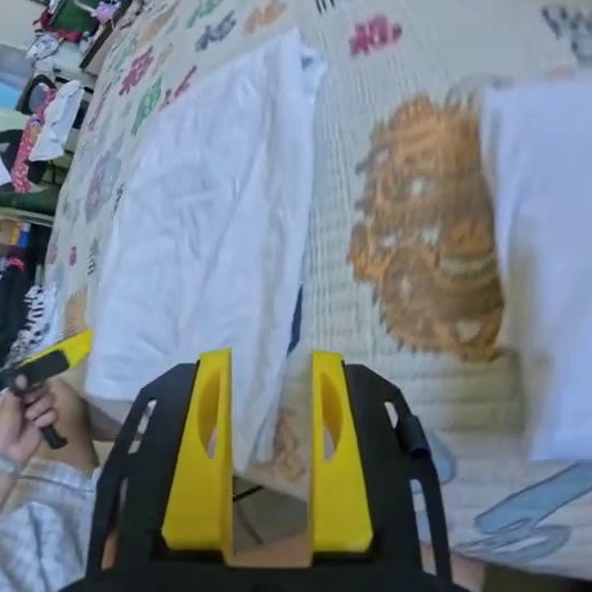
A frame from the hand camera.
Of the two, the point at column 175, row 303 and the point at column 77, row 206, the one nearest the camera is the point at column 175, row 303.
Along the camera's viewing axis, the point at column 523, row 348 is 10.7 cm out.
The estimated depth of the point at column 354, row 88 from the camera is 23.0 cm.
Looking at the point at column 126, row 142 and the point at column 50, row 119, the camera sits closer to the point at column 126, row 142.
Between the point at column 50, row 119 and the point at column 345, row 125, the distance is 185.1 cm.
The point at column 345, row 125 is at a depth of 22.9 cm.
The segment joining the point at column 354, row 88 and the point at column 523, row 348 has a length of 23.0 cm.
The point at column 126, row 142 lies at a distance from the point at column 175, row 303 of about 42.6 cm.
